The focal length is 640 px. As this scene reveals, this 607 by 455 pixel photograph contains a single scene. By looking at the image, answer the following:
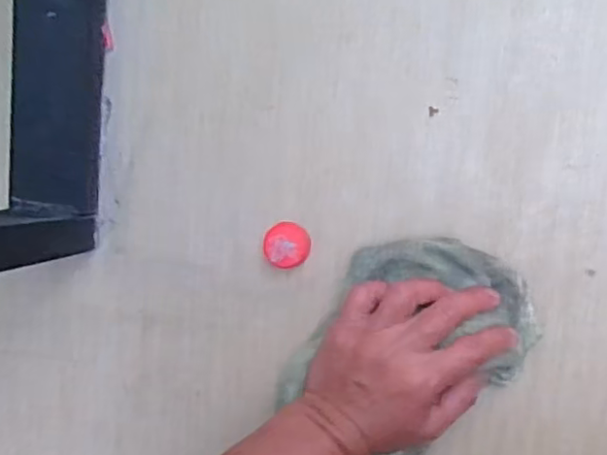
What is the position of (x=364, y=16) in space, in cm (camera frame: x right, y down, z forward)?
(3.9, -13.1, 40.6)

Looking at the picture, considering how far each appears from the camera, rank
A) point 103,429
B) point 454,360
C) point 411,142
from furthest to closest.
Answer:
point 103,429, point 411,142, point 454,360

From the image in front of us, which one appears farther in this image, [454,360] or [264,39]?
[264,39]

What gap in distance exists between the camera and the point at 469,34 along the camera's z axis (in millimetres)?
395

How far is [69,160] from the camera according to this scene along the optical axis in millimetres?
423

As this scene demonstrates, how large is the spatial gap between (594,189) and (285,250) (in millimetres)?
198

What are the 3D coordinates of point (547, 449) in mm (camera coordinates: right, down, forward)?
(160, 146, 404)

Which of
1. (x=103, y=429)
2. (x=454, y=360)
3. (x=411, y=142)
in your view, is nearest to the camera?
(x=454, y=360)

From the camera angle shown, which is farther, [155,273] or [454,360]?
[155,273]

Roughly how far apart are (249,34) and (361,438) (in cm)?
25.9

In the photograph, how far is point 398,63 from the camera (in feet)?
1.325

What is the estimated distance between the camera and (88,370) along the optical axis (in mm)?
441

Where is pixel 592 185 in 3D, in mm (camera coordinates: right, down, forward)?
(182, -26, 394)

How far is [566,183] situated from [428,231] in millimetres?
91

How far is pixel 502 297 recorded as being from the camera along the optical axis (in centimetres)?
38.9

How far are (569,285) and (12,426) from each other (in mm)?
389

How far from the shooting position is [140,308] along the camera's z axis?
43.6cm

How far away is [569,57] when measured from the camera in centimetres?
39.0

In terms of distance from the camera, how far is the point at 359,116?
1.342ft

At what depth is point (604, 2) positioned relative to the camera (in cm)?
38.5

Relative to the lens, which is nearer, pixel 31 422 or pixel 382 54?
pixel 382 54

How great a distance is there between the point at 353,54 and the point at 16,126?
21.3 cm

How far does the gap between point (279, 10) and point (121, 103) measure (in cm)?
11.9
